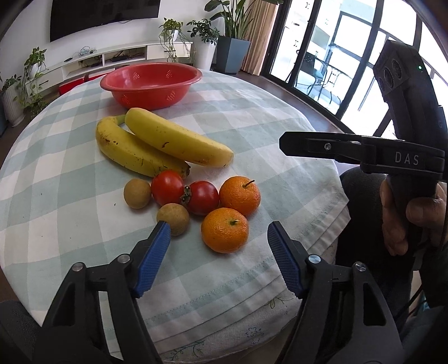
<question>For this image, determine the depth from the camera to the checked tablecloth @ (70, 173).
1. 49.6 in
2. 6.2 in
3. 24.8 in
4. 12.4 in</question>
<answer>2. 6.2 in</answer>
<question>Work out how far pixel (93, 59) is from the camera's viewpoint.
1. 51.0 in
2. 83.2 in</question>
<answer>1. 51.0 in</answer>
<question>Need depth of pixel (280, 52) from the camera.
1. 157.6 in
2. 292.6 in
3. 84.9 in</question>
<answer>3. 84.9 in</answer>
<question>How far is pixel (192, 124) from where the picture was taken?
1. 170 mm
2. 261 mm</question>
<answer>2. 261 mm</answer>
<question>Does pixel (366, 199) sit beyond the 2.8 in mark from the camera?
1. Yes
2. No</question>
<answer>1. Yes</answer>
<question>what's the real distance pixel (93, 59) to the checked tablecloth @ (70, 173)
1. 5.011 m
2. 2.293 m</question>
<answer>2. 2.293 m</answer>
